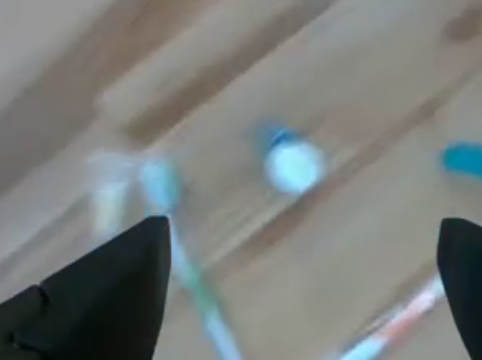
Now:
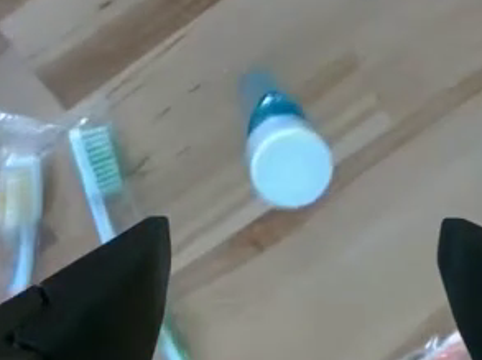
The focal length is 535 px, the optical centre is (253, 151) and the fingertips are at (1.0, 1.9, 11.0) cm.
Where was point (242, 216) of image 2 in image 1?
[261, 218]
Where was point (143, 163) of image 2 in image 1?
[192, 185]
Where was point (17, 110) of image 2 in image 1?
[107, 153]
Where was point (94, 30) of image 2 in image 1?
[161, 97]
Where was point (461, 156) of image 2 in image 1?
[406, 171]
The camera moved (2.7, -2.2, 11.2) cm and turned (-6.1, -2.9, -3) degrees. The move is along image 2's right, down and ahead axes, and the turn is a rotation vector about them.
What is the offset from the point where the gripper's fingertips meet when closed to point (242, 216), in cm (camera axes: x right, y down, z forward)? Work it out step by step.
Same point in image 1: (261, 218)
Lens distortion: small
Without the rotation = (261, 218) rotated by (6.1, 2.9, 3) degrees = (286, 162)
Parallax in y = 162 - 216 = -54 px
Pixels from centre = 162 - 151 = 11 px
Depth = (focal length × move down - pixels from centre × move ahead) / parallax = (535 × (-2.2) - 11 × 11.2) / (-54) = (-1177 - 123.2) / (-54) = -1300.2 / (-54) = 24.1 cm
Right of the camera = (x - centre x) × depth / focal length = (242 - 253) × 24.1 / 535 = -0.5 cm
Down from the camera = (y - centre y) × depth / focal length = (216 - 151) × 24.1 / 535 = 2.9 cm
From the fingertips = (right, down, depth) - fingertips = (-0.5, 2.9, 24.1) - (1.0, 1.9, 11.0) = (-1.5, 1.0, 13.1) cm
Would the fingertips close on that exact spot? no
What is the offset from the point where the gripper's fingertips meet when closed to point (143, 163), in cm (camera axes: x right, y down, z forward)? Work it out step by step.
Same point in image 1: (192, 185)
Lens distortion: small
Without the rotation = (192, 185) rotated by (6.1, 2.9, 3) degrees = (219, 125)
Parallax in x = 219 - 143 = 76 px
Pixels from centre = 219 - 253 = -34 px
Depth = (focal length × move right - pixels from centre × move ahead) / parallax = (535 × 2.7 - (-34) × 11.2) / 76 = (1444.5 - (-380.8)) / 76 = 1825.3 / 76 = 24.0 cm
Right of the camera = (x - centre x) × depth / focal length = (143 - 253) × 24.0 / 535 = -4.9 cm
Down from the camera = (y - centre y) × depth / focal length = (163 - 151) × 24.0 / 535 = 0.5 cm
From the fingertips = (right, down, depth) - fingertips = (-4.9, 0.5, 24.0) - (1.0, 1.9, 11.0) = (-5.9, -1.4, 13.0) cm
Would the fingertips close on that exact spot? no
